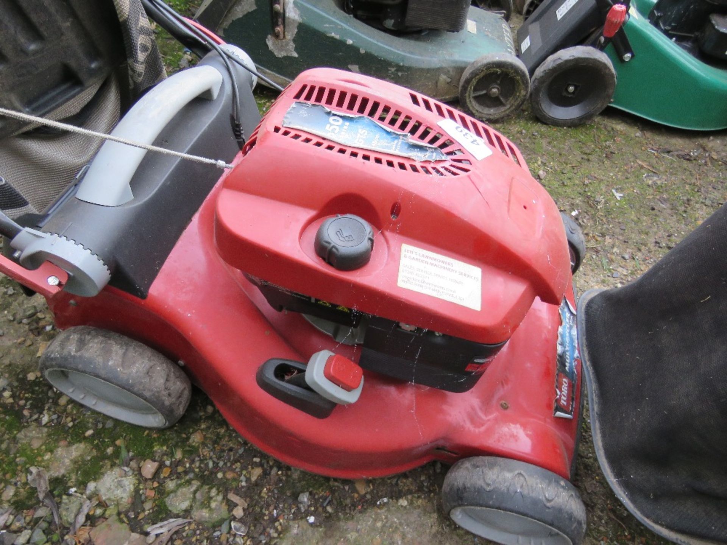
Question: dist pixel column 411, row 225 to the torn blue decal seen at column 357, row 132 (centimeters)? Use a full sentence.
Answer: The straight-line distance between pixel column 411, row 225 and the torn blue decal seen at column 357, row 132 is 12.2 cm.

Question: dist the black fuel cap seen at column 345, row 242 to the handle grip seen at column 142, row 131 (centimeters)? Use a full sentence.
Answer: The straight-line distance between the black fuel cap seen at column 345, row 242 and the handle grip seen at column 142, row 131 is 29.8 cm.

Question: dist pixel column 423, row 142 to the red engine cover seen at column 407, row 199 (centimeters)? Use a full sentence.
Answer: The straight-line distance between pixel column 423, row 142 and the red engine cover seen at column 407, row 199 is 8.8 cm.

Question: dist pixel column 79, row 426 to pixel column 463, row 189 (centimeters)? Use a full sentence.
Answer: The straight-line distance between pixel column 79, row 426 and pixel column 463, row 189 is 64.7 cm.

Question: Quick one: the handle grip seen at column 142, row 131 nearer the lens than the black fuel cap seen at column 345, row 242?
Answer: no

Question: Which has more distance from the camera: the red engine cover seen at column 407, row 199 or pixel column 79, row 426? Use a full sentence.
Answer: Between pixel column 79, row 426 and the red engine cover seen at column 407, row 199, the greater distance from the camera belongs to pixel column 79, row 426.

